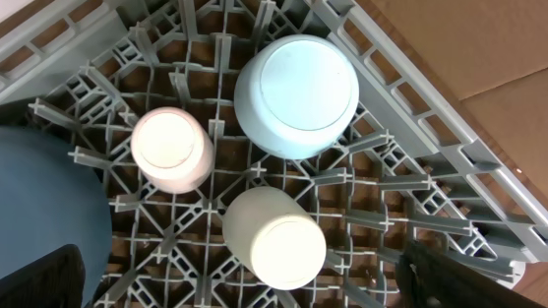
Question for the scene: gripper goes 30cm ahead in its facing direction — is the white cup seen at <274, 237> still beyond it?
no
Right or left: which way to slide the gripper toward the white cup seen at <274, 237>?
right
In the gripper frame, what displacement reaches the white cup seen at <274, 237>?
2.7cm to the right, 7.7cm down, 11.0cm forward
